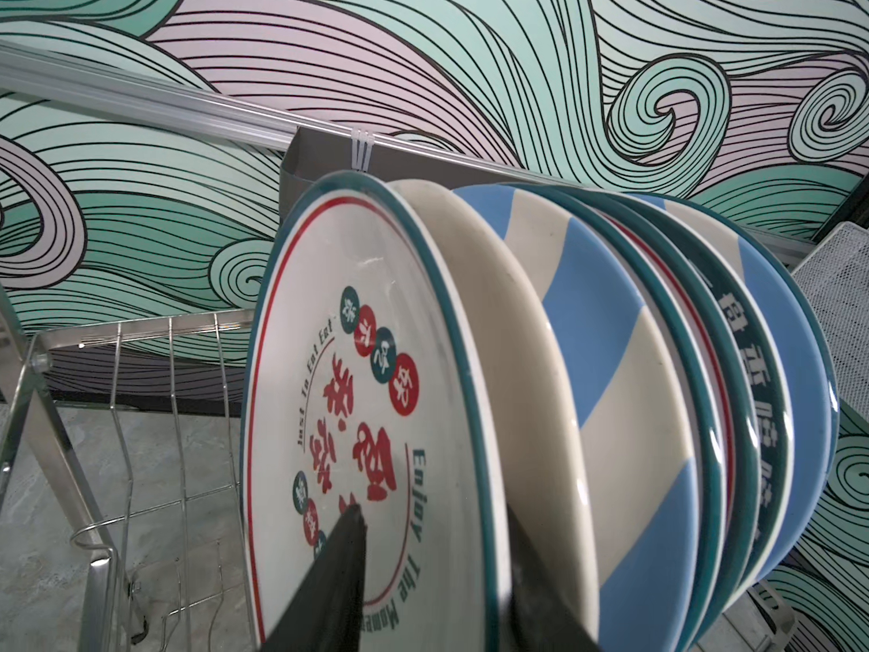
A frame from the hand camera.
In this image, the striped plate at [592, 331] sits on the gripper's right.
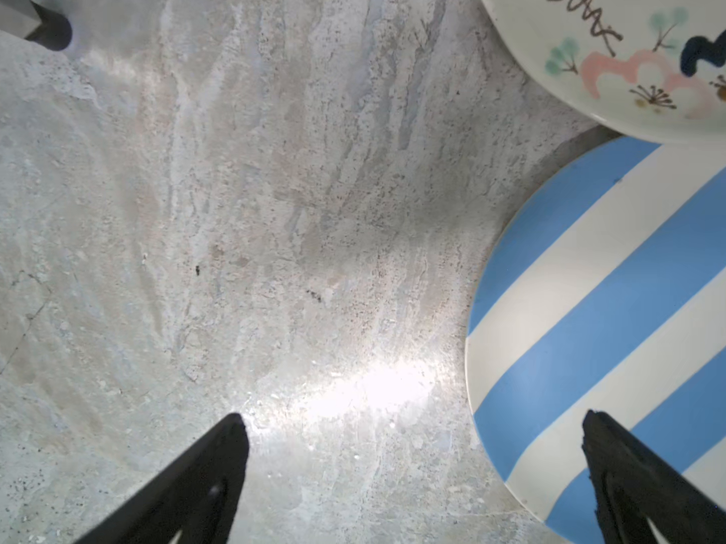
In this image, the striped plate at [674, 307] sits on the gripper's right.
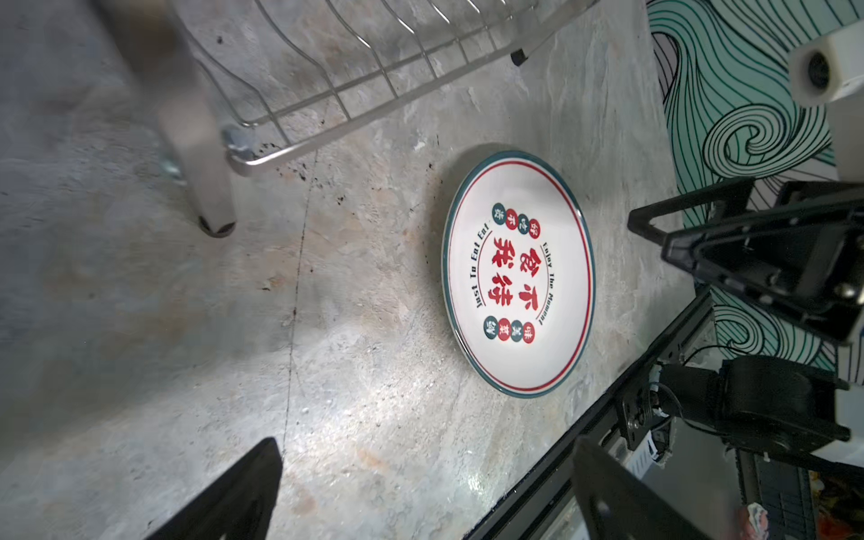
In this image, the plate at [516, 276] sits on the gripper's right.
